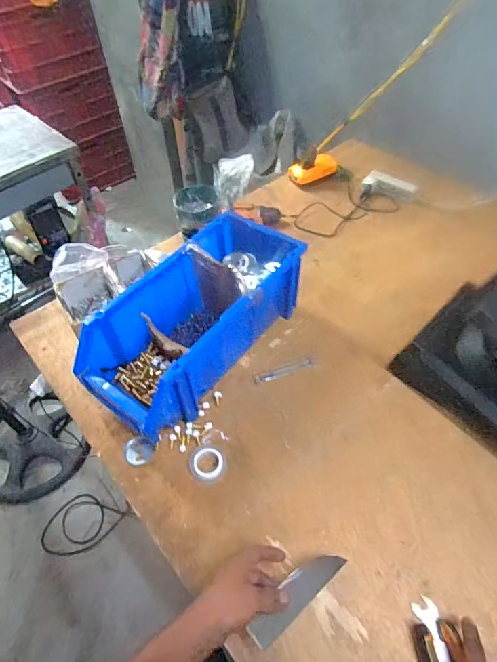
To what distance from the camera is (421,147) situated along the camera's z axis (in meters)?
1.246

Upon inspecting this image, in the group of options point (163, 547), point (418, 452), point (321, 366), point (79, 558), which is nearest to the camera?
point (163, 547)

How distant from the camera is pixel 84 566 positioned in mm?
1283

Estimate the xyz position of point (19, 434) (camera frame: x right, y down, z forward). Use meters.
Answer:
(-0.909, 0.413, 1.466)

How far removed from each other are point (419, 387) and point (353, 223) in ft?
1.723

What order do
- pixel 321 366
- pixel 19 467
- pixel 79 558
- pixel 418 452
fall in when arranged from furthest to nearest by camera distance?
1. pixel 19 467
2. pixel 79 558
3. pixel 321 366
4. pixel 418 452

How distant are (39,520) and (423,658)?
4.667 feet

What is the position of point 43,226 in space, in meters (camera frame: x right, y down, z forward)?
(-0.982, -0.493, 1.837)

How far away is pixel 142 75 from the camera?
147.0 centimetres

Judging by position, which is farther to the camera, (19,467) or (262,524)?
(19,467)

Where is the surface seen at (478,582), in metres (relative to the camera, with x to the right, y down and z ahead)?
(0.328, 0.361, 0.546)

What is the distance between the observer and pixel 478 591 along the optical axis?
0.539 metres

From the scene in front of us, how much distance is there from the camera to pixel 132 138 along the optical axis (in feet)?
7.241

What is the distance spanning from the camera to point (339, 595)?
535 millimetres

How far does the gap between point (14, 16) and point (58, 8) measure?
0.248 meters

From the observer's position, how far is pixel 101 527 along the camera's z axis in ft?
4.456

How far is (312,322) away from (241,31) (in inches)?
44.35

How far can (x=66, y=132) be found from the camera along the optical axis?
2418 millimetres

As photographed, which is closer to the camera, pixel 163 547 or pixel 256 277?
pixel 163 547

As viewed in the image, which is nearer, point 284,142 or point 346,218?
point 346,218

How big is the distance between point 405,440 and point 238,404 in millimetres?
302

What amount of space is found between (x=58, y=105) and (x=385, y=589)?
9.101 feet

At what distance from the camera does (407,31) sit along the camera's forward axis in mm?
1130
